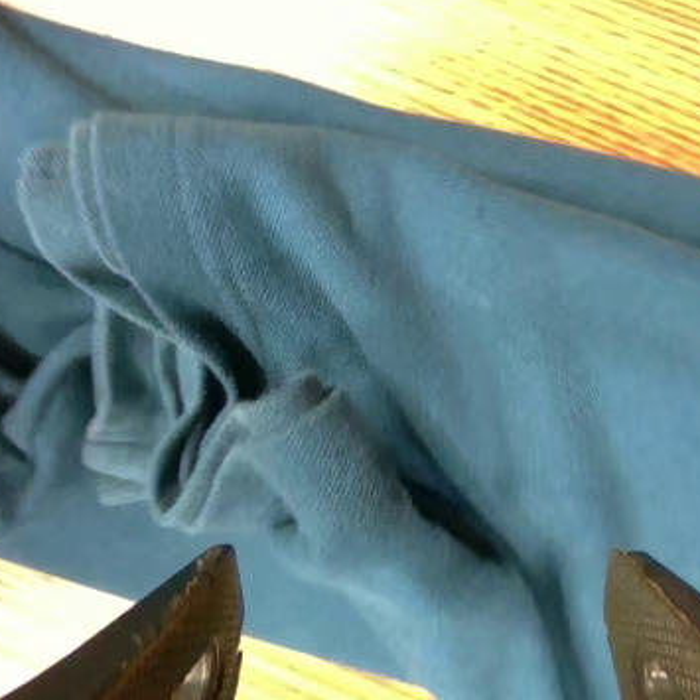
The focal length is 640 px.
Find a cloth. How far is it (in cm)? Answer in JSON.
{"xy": [432, 355], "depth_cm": 16.5}
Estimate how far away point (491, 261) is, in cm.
15.7
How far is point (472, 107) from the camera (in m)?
0.183
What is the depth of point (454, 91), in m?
0.183
